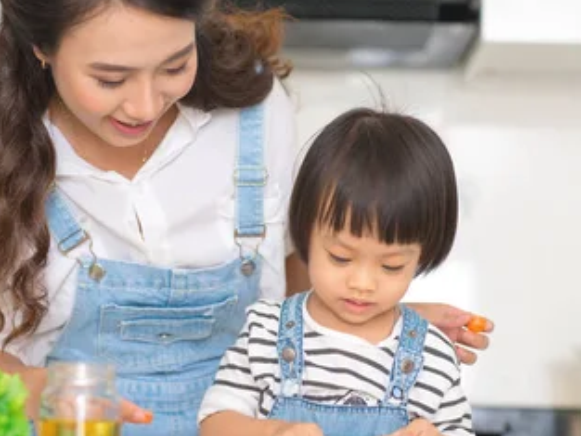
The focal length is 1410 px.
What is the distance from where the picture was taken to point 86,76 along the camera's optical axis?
1.51 meters

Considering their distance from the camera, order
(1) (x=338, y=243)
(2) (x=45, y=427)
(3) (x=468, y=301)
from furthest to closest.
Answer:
(3) (x=468, y=301)
(1) (x=338, y=243)
(2) (x=45, y=427)

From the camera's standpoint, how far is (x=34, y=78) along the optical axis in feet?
5.60

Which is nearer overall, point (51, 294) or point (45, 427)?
point (45, 427)

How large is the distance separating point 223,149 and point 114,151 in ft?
0.45

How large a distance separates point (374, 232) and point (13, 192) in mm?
435

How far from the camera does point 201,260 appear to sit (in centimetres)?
175

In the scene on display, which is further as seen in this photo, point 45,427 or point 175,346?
point 175,346

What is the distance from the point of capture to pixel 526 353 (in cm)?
296

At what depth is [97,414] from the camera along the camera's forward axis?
1.07 m

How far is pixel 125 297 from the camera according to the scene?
170cm

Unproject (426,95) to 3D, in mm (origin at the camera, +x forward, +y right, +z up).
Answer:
(3043, 292, 264)

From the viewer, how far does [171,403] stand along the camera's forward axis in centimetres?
170

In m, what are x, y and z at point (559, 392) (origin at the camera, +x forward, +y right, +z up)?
(2.95, 0.56, -0.37)

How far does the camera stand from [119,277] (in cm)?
170

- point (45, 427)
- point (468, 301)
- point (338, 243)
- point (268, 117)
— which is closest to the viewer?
point (45, 427)

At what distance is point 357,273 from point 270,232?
0.97ft

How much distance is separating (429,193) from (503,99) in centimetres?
159

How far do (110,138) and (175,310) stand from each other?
0.24 meters

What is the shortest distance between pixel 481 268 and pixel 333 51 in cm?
56

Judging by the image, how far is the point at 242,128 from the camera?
5.83 ft

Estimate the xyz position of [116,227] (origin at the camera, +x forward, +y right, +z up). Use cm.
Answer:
(172, -21, -1)
